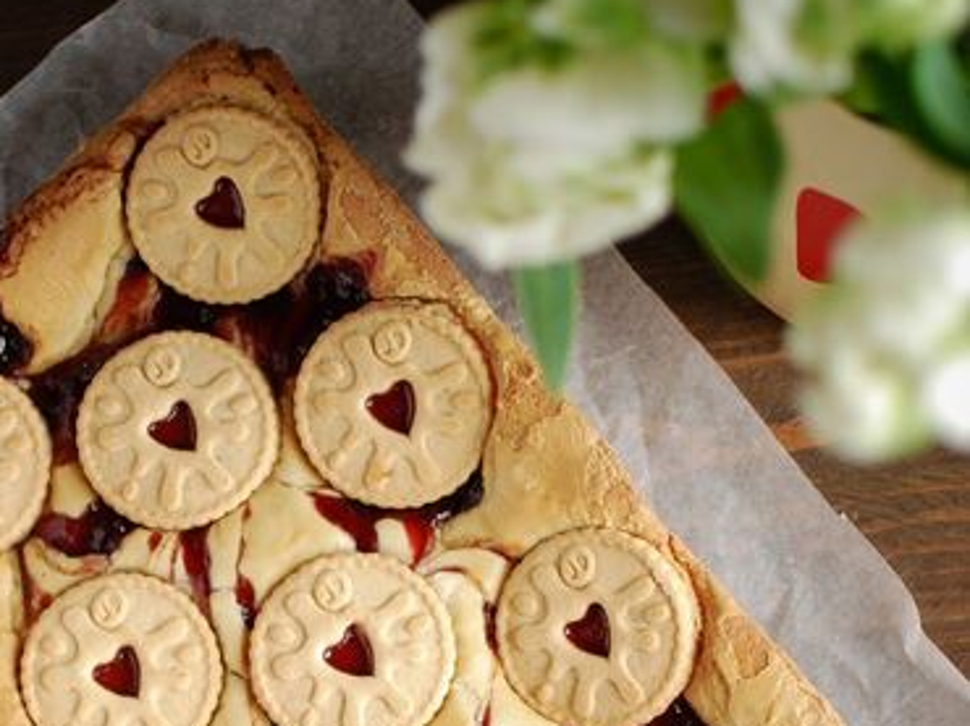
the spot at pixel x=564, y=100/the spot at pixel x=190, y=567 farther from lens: spot at pixel x=190, y=567
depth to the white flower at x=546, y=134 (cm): 65.8
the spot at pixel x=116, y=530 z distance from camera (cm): 100.0
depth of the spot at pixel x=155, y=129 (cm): 99.8
